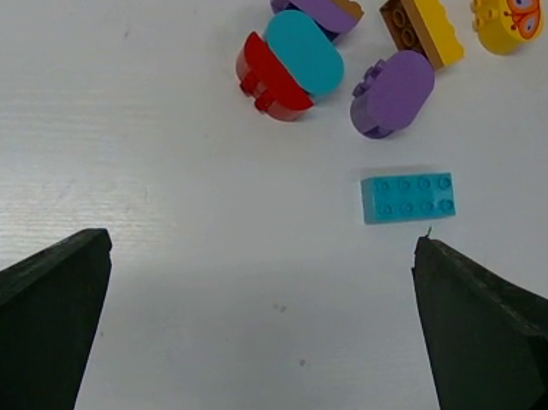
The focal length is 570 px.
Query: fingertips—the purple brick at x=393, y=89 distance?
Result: About 268 millimetres
